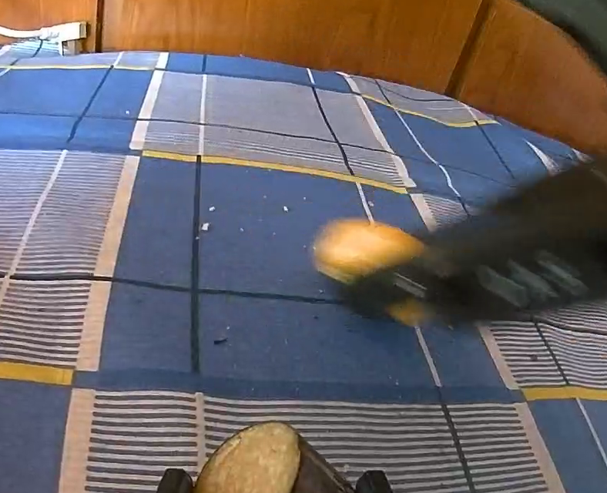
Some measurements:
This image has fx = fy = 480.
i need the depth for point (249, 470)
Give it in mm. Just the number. 96
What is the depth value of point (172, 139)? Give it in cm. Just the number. 28.1
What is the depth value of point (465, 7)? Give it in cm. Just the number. 46.5
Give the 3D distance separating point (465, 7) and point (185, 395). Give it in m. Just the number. 0.508
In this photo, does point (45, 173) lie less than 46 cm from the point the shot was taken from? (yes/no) Yes.
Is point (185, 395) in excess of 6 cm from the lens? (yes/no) Yes.
